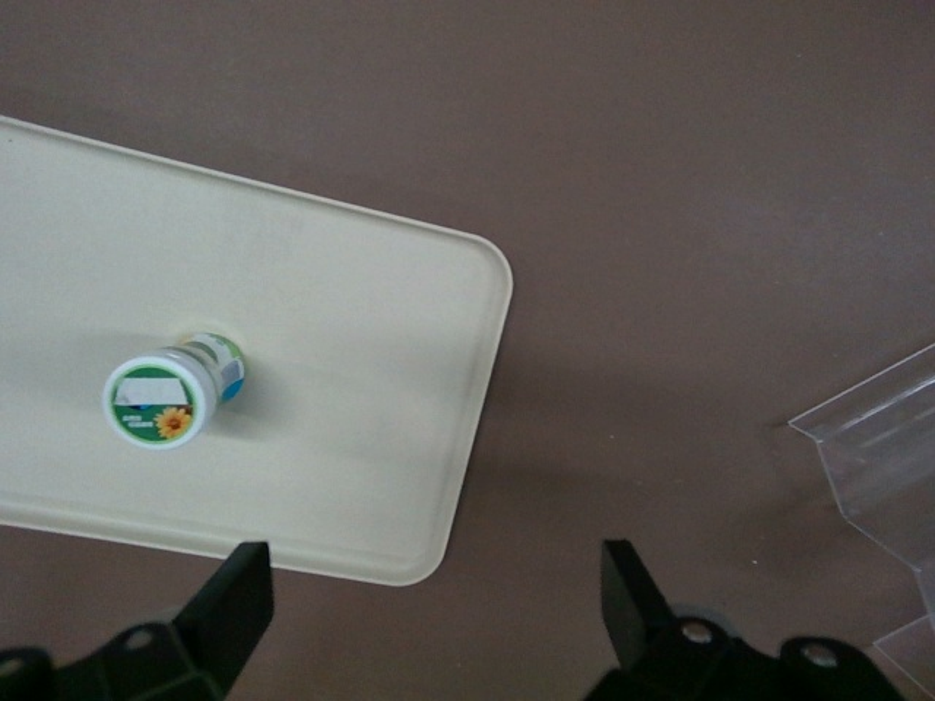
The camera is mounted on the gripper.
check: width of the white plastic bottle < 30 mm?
No.

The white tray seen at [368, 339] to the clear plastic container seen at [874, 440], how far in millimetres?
413

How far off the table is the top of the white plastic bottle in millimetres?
87

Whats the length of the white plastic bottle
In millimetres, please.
93

